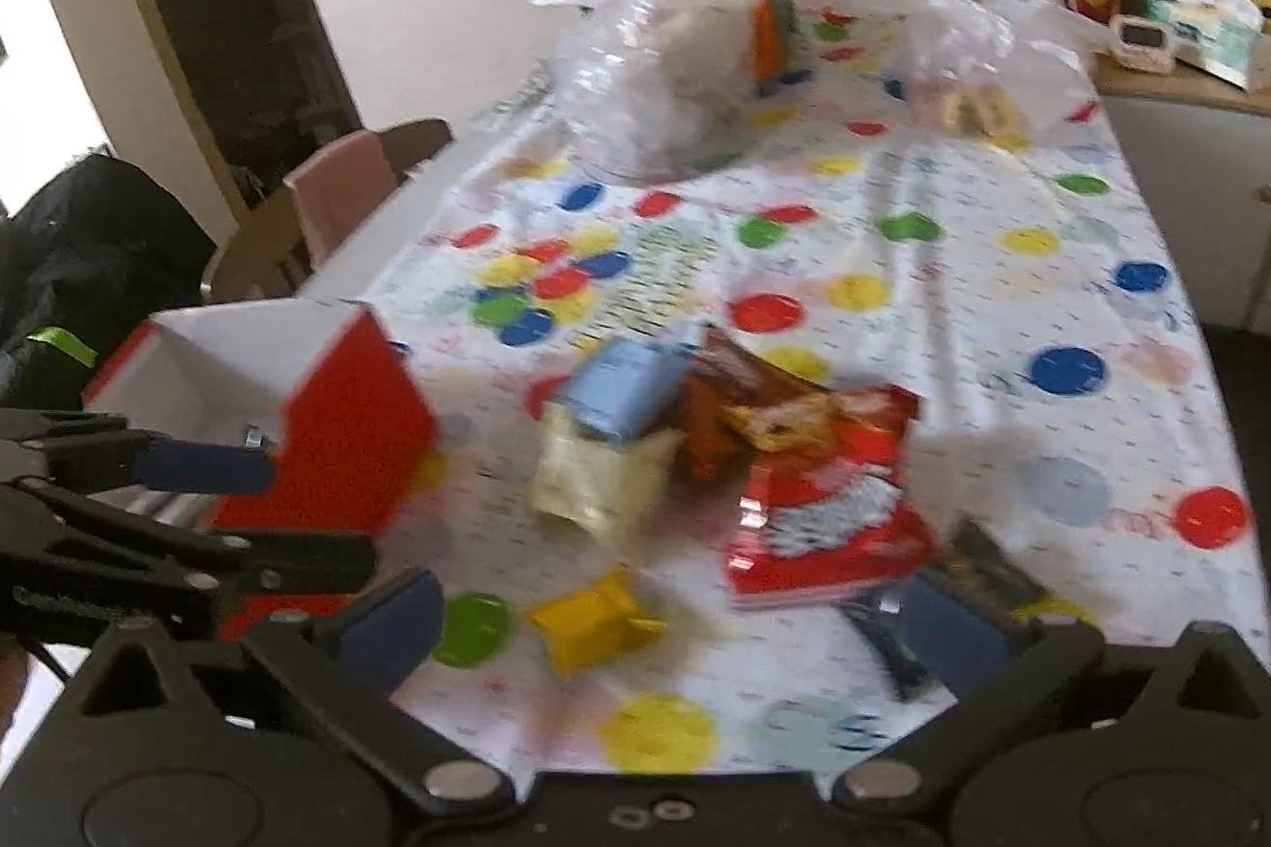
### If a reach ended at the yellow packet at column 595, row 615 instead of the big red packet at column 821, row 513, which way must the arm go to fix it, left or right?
Right

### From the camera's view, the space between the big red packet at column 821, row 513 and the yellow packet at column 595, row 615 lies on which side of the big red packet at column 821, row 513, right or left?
Left

